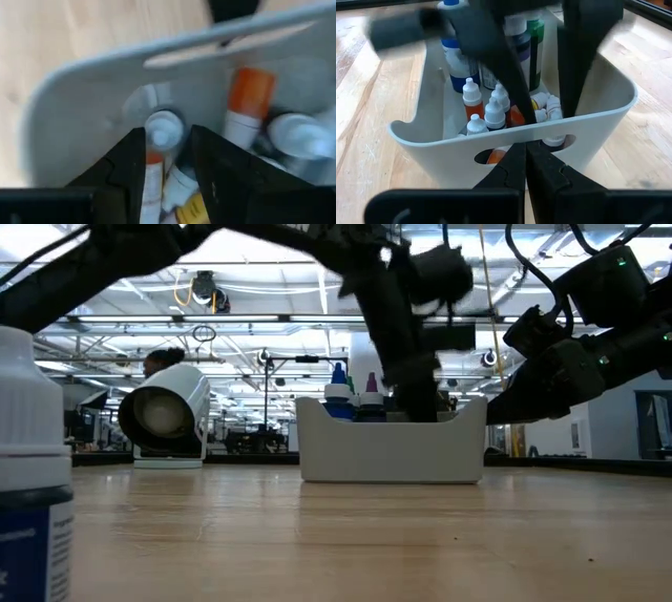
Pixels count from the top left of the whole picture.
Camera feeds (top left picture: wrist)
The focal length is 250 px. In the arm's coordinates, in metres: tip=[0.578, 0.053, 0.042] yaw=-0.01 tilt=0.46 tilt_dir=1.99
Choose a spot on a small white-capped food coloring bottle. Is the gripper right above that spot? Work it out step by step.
Small white-capped food coloring bottle: pixel (164, 129)
Where the gripper would land: (169, 130)
Gap right in the image ≈ -0.003 m
Gap up in the image ≈ 0.000 m
Image right, in the arm's axes = (cos(yaw), sin(yaw)) = (cos(-0.01), sin(-0.01)) = (1.000, -0.010)
Image up, in the arm's axes = (-sin(yaw), cos(yaw)) = (0.010, 1.000)
Move = gap right × image right + gap up × image up = -0.003 × (1.000, -0.010) + 0.000 × (0.010, 1.000) = (-0.003, 0.000) m
Goal = tip + move = (0.578, 0.053) + (-0.003, 0.000) = (0.575, 0.053) m
Length of the move = √((-0.003)² + 0.000²) = 0.003 m
Lined up (within 0.02 m)? 0.003 < 0.02, so yes
